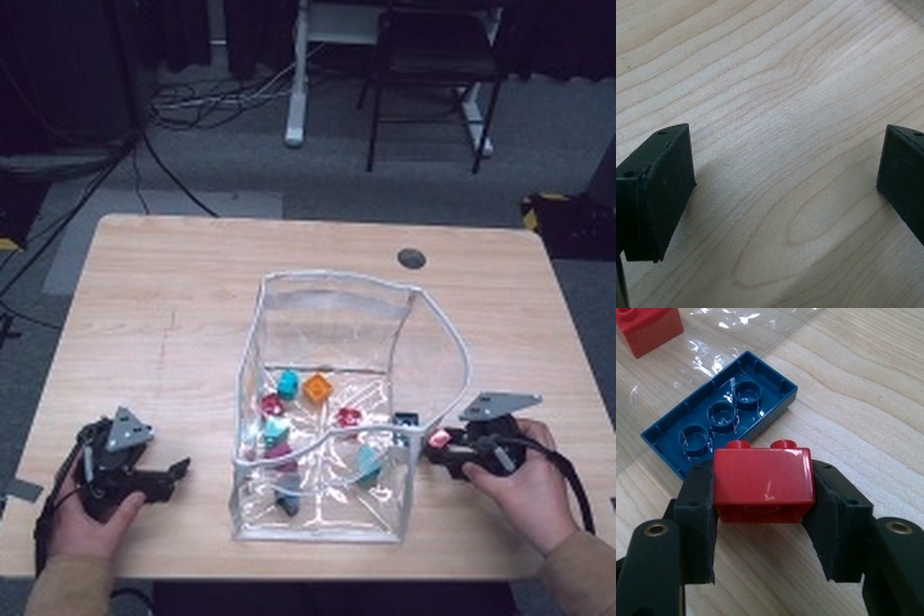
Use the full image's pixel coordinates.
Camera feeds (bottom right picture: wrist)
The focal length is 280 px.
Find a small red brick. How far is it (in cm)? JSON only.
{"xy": [763, 481], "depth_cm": 7.7}
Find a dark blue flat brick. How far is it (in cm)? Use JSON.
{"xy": [721, 420], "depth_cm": 12.4}
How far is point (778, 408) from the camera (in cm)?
12.2
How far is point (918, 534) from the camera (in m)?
0.06
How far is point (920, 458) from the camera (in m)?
0.12
